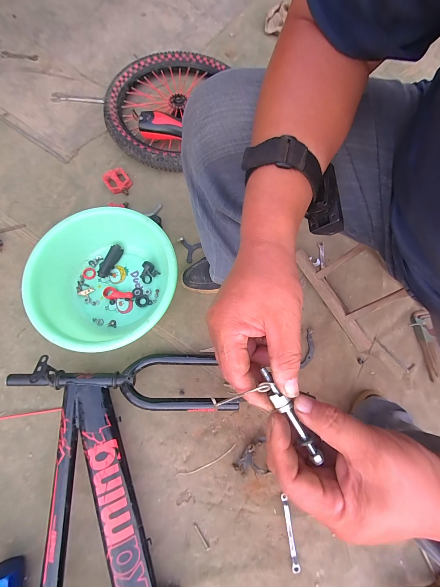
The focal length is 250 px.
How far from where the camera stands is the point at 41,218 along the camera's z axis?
0.770 meters

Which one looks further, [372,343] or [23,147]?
[23,147]

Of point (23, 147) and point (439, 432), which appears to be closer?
point (439, 432)

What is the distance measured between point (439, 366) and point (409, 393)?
4.30 inches

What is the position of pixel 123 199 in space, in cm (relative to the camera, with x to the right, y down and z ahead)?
(-30.5, -29.7, 79.4)

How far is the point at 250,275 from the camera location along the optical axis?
0.195 m

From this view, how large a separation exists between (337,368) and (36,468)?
0.760 m

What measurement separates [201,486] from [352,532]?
0.517m

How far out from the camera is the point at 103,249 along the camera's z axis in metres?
0.724

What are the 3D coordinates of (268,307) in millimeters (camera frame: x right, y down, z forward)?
(37, 11, 190)

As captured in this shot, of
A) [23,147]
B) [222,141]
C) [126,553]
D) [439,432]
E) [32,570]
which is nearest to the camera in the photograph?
[222,141]

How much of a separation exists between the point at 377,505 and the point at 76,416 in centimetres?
58.7

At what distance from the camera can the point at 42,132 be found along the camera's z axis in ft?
2.845

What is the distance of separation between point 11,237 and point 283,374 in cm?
90.4

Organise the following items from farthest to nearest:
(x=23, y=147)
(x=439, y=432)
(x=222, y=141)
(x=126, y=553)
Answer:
(x=23, y=147) → (x=439, y=432) → (x=126, y=553) → (x=222, y=141)

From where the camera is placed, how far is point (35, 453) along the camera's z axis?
586 millimetres

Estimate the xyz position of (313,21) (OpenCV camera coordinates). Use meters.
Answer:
(0.075, -0.219, 0.202)

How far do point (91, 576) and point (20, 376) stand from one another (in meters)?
0.446

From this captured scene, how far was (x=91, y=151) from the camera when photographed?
85.2 centimetres

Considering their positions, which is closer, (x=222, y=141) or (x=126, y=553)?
(x=222, y=141)

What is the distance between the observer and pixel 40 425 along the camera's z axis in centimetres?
60.1

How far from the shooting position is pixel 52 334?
1.768 feet

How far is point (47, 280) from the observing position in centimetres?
62.9
